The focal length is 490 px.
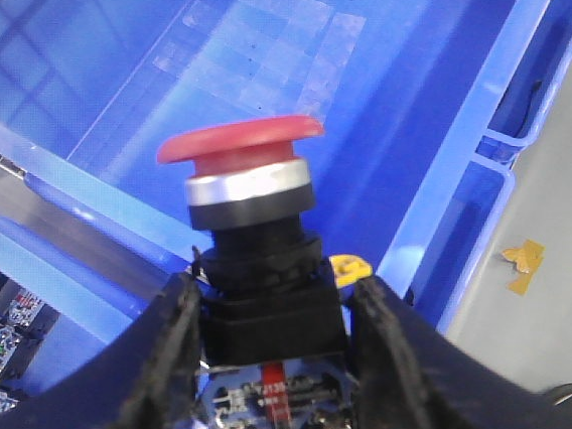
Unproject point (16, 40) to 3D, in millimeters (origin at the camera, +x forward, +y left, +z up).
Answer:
(351, 194, 125)

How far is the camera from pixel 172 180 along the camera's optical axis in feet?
1.393

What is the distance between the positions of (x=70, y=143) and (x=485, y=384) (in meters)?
0.436

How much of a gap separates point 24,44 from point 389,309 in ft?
1.200

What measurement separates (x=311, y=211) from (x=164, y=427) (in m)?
0.334

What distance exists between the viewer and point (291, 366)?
106mm

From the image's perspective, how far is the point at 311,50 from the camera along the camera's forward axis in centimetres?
46.2

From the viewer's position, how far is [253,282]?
0.353ft

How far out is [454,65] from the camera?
0.441 m

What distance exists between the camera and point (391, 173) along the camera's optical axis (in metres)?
0.411

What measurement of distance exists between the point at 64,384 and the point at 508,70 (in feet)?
0.836

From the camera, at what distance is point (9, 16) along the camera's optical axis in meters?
0.338

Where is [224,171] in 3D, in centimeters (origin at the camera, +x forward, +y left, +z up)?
(10.6, 1.3, 0.9)

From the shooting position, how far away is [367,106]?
439mm

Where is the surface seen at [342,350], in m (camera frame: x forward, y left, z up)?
(0.107, -0.012, -0.029)

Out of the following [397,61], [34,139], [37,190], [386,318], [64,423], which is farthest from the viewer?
[397,61]

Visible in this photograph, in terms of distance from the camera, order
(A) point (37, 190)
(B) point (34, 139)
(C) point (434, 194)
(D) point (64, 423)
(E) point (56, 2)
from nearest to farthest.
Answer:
1. (D) point (64, 423)
2. (C) point (434, 194)
3. (A) point (37, 190)
4. (E) point (56, 2)
5. (B) point (34, 139)

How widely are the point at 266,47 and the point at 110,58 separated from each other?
0.468ft

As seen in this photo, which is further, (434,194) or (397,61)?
(397,61)

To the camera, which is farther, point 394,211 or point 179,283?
point 394,211

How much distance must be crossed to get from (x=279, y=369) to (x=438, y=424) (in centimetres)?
4.8

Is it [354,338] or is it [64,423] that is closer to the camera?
[64,423]

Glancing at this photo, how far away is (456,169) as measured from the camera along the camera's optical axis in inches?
9.48
